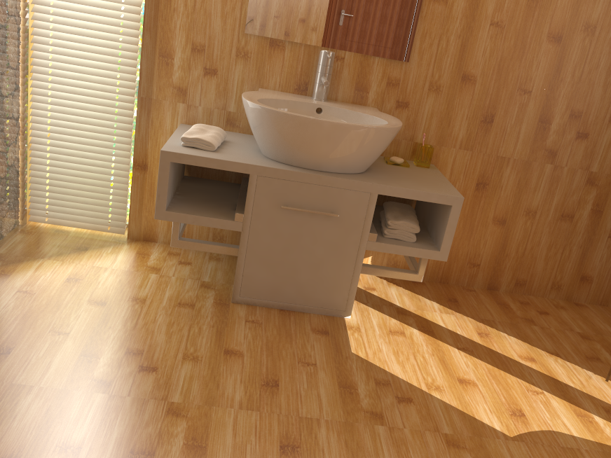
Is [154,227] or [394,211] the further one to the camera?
[154,227]

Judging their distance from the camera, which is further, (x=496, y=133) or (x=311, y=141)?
(x=496, y=133)

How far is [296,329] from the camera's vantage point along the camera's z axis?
7.69 ft

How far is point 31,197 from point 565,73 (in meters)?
2.41

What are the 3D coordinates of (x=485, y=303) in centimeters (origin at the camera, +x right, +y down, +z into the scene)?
(84, 35, 288)

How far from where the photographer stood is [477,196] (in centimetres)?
287

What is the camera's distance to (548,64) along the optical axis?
105 inches

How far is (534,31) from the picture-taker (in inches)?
103

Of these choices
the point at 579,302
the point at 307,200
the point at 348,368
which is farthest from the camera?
the point at 579,302

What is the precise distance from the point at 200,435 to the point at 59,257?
4.01 ft

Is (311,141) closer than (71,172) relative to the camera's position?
Yes

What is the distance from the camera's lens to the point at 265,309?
2454 mm

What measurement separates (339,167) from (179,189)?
0.70 metres

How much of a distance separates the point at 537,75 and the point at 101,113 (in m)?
1.88

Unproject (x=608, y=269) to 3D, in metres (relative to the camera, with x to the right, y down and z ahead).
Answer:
(1.48, 0.20, 3.03)

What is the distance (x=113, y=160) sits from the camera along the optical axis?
108 inches

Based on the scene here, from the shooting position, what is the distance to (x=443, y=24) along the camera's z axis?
2.60 metres

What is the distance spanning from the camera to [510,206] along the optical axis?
2.89m

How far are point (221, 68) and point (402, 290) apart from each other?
1266 mm

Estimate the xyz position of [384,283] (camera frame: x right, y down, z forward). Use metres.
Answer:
(0.37, 0.26, 2.89)

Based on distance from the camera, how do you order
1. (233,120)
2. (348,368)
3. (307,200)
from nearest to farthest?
(348,368), (307,200), (233,120)

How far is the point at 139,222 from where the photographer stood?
2.85m

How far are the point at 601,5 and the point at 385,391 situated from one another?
184cm
